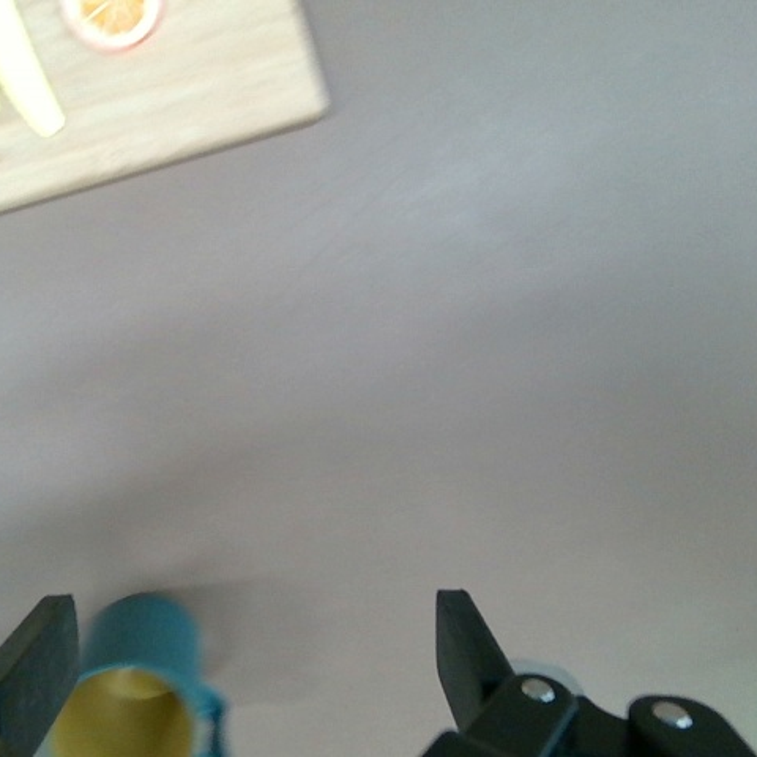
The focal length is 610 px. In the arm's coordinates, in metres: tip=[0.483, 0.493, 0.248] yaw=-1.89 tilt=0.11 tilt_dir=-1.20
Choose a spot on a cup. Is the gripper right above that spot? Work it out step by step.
Cup: pixel (139, 702)
Where the gripper would land: (249, 450)
Gap right in the image ~ -0.076 m
Gap up in the image ~ -0.166 m
Image right, in the arm's axes = (cos(yaw), sin(yaw)) = (cos(-1.89), sin(-1.89)) = (-0.314, -0.949)
Image up, in the arm's axes = (-sin(yaw), cos(yaw)) = (0.949, -0.314)
Move = gap right * image right + gap up * image up = -0.076 * (-0.314, -0.949) + (-0.166) * (0.949, -0.314) = (-0.134, 0.124) m
New position = tip + move = (0.483, 0.493) + (-0.134, 0.124) = (0.349, 0.617) m
Distance to move = sqrt((-0.134)**2 + 0.124**2) = 0.183 m
Lined up (within 0.02 m)? 0.183 >= 0.02, so no
